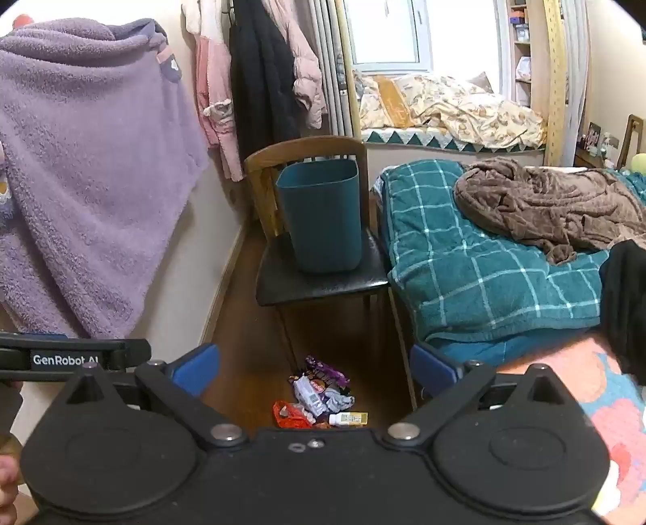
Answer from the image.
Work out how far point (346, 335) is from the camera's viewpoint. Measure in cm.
133.2 cm
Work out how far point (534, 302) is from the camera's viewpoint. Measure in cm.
50.9 cm
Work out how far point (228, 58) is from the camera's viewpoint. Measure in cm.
125.6 cm
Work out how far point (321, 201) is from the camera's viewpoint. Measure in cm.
77.1 cm
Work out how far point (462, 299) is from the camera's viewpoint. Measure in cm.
63.0 cm
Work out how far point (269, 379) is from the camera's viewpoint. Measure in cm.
121.0 cm
